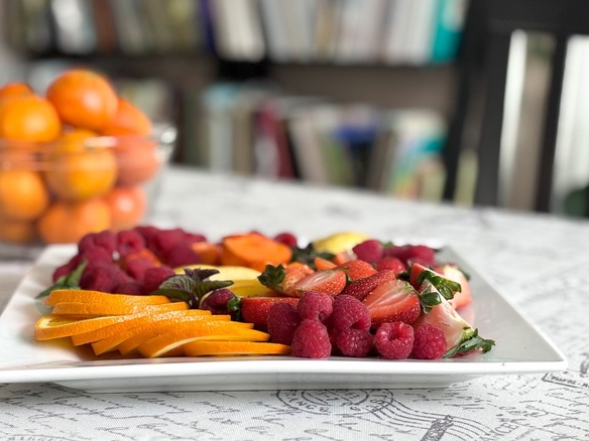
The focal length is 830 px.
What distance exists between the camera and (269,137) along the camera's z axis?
2.29 meters

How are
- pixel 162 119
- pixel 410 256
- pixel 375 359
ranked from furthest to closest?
pixel 162 119 → pixel 410 256 → pixel 375 359

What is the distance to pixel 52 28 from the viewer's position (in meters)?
2.62

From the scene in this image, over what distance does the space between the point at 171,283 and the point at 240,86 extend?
1933 mm

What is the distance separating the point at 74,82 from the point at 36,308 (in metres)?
0.30

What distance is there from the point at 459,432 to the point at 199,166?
206 centimetres

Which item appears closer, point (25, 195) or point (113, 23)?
point (25, 195)

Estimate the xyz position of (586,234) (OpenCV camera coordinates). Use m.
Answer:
(0.36, 0.02, 1.04)

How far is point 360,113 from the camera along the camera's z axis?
2.21m

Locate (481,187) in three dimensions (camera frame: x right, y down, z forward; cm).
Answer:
(28, -5, 126)

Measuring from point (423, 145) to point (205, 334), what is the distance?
164 centimetres

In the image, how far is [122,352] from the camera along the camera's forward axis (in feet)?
1.81

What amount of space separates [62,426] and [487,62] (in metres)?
0.93

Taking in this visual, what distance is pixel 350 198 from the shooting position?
120 centimetres

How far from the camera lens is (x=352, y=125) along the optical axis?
2.18m

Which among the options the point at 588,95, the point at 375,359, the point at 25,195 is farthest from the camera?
the point at 588,95

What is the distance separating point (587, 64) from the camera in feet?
6.79

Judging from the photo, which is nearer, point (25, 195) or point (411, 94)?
point (25, 195)

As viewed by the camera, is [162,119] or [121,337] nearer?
[121,337]

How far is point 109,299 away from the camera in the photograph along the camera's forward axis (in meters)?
0.56

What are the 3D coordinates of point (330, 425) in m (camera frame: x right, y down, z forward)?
(0.02, 0.12, 0.50)

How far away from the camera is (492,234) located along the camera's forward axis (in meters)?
1.03

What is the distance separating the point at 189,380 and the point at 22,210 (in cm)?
40
